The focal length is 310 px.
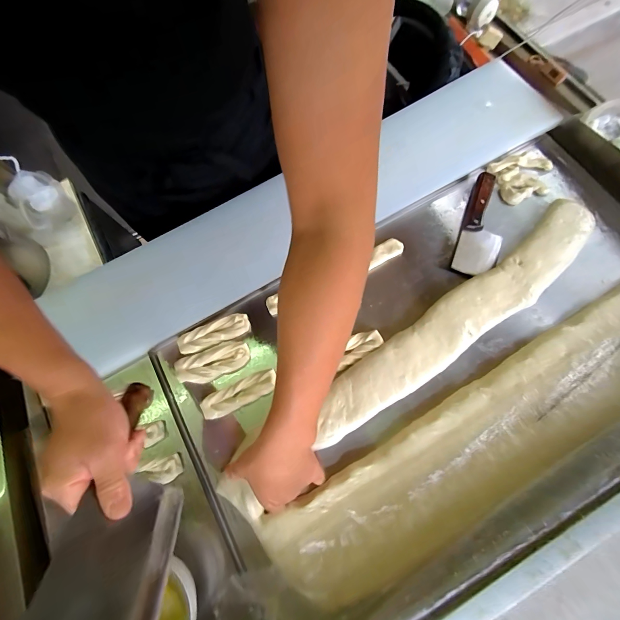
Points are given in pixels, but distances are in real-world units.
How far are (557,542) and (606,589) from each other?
5.773ft

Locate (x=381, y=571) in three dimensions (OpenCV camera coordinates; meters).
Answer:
(0.086, 0.311, 0.374)

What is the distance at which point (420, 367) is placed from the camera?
45.7cm

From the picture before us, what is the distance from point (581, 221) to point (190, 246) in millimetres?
727

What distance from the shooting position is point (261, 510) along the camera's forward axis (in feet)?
1.390

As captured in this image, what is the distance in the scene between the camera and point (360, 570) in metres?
0.380

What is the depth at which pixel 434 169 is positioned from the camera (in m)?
0.855

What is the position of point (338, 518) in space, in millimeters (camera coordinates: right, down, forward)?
(38, 272, 412)

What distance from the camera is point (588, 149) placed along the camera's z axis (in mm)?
630

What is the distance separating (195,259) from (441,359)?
49.9 centimetres

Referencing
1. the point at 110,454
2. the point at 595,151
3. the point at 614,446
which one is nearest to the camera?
the point at 110,454

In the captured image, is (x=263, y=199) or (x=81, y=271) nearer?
(x=263, y=199)

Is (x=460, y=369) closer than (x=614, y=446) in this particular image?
No

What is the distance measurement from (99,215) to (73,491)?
4.065 ft

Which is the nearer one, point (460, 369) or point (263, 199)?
point (460, 369)

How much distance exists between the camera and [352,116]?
8.31 inches

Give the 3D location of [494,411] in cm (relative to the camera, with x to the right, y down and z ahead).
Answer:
(25.3, 14.0, 43.4)

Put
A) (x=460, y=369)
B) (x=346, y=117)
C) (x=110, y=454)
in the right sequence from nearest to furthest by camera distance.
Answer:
1. (x=346, y=117)
2. (x=110, y=454)
3. (x=460, y=369)

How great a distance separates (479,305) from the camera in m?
0.482

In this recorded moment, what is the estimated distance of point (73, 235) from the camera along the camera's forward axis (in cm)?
105.6

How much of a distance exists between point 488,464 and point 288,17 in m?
0.510

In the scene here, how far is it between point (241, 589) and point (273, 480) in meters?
0.175

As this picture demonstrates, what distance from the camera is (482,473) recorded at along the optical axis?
0.414 meters
